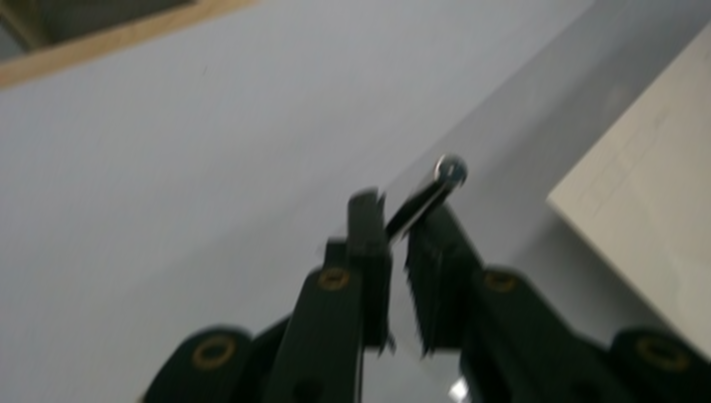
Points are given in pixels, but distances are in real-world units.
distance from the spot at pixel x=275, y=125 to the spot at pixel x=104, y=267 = 124 millimetres
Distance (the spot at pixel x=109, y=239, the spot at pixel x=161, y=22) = 209 millimetres
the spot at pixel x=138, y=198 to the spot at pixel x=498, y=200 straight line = 205 millimetres
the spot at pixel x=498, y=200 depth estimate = 206 millimetres
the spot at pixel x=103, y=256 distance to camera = 187 millimetres
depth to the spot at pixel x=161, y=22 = 306 millimetres
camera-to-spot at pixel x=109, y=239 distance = 192 millimetres
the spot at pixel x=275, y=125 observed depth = 236 millimetres
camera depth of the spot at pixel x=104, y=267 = 184 millimetres
